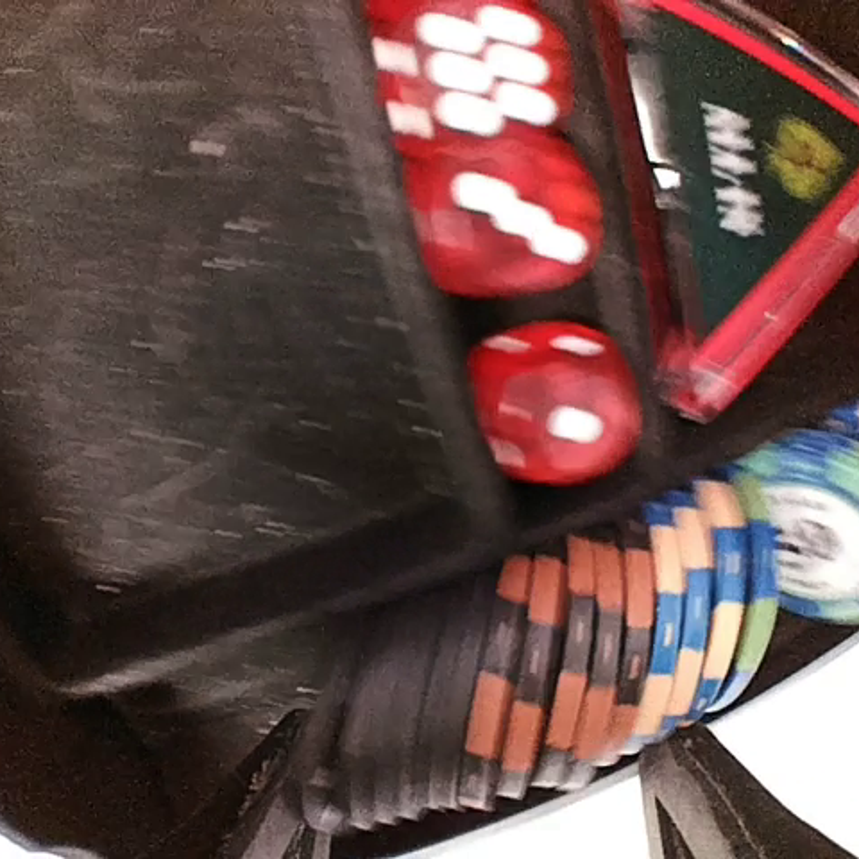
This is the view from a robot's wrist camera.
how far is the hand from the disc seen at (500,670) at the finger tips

1.0in

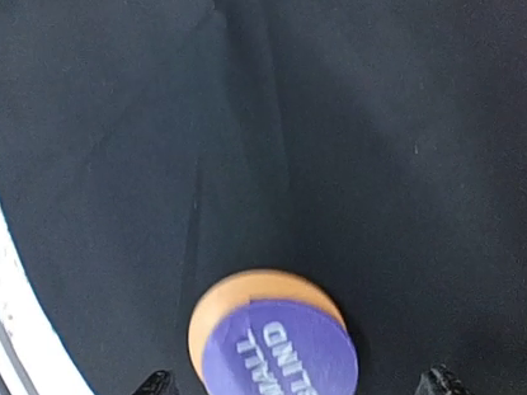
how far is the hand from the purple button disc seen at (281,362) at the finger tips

0.7in

